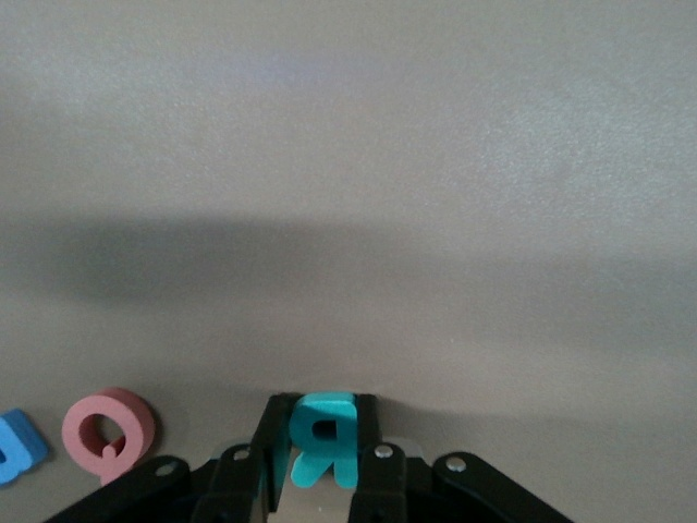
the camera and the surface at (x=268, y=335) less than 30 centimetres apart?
Yes
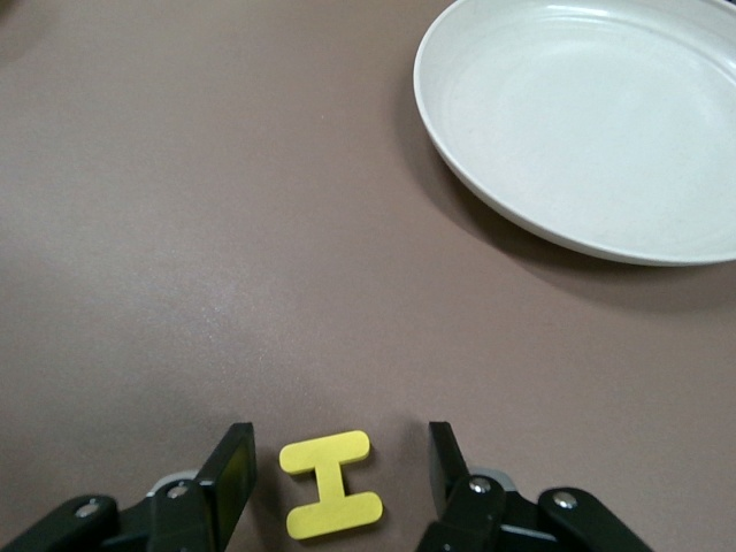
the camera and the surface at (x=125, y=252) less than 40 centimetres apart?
Yes
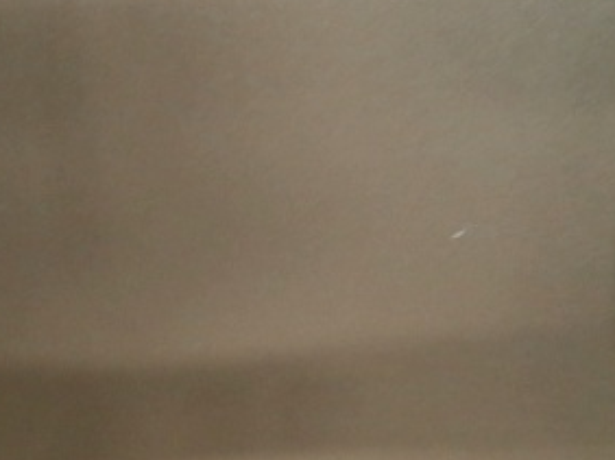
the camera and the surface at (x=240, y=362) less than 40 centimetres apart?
Yes
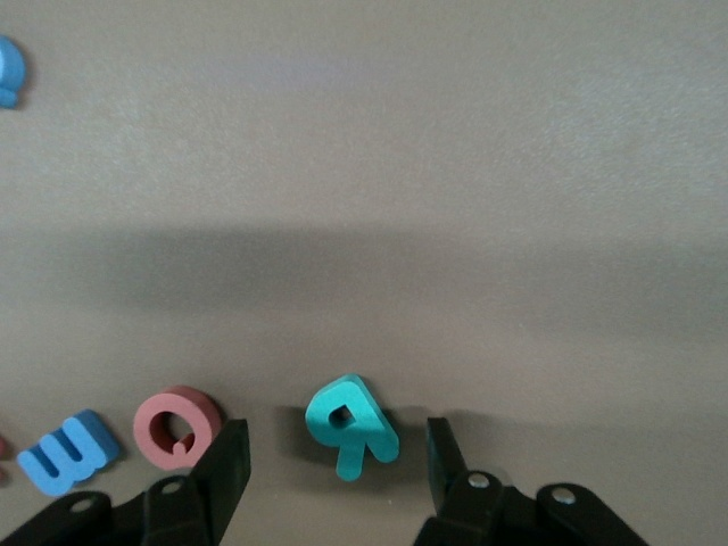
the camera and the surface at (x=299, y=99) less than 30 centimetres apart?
Yes
